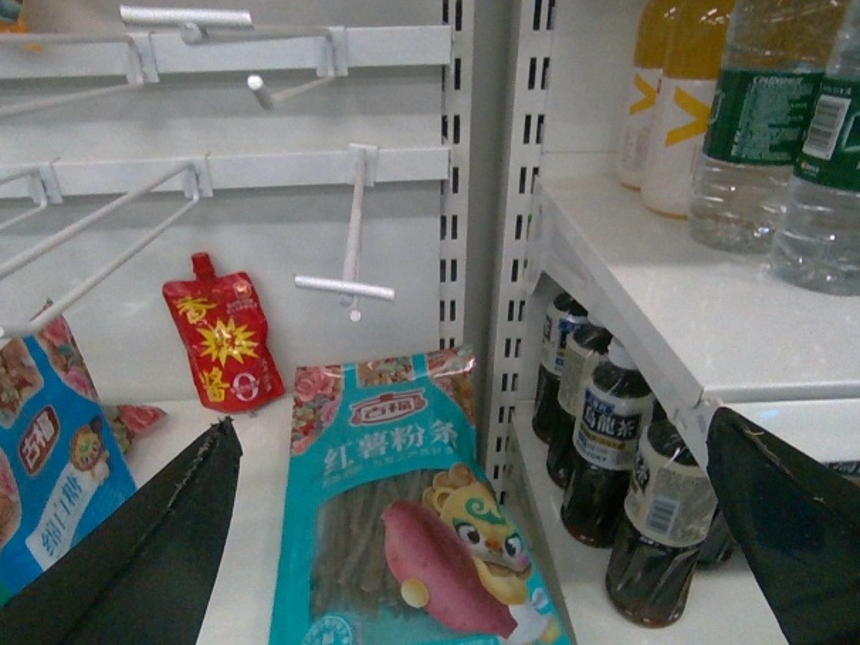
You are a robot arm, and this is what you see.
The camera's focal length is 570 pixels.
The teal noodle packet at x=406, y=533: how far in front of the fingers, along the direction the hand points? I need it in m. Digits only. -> 0.203
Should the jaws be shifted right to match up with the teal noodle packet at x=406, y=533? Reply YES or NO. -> NO.
